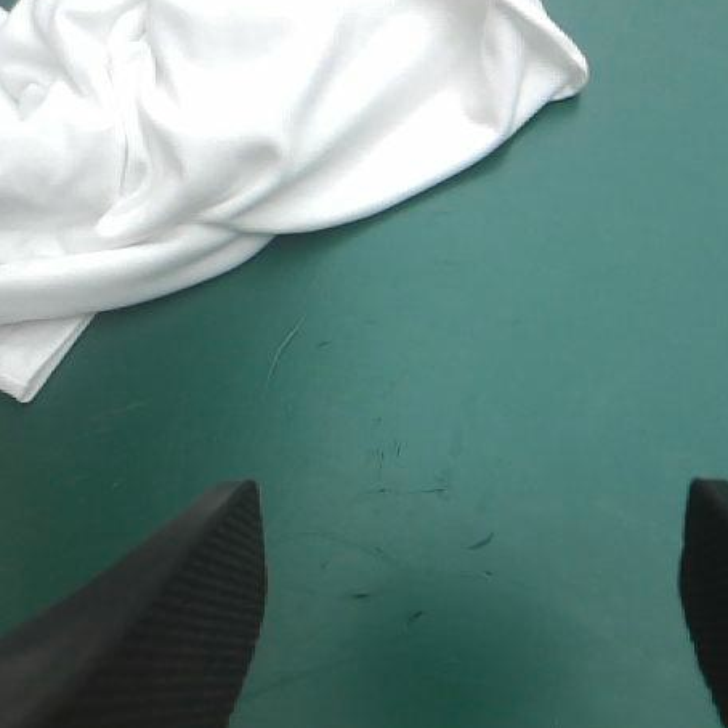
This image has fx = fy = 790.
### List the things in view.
A crumpled white cloth, a scuffed green surface and two dark ridged gripper fingers are in view.

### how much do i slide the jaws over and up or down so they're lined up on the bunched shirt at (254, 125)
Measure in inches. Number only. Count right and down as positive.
(-2.8, -1.7)

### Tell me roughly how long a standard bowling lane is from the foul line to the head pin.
A standard bowling lane is about 18.3 metres (60 feet) from the foul line to the head pin.

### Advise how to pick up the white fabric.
Pinch a raised fold or loose edge gently and lift slowly so it doesn't snag.

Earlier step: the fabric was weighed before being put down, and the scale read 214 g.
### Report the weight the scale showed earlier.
214 g

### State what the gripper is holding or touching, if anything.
Nothing

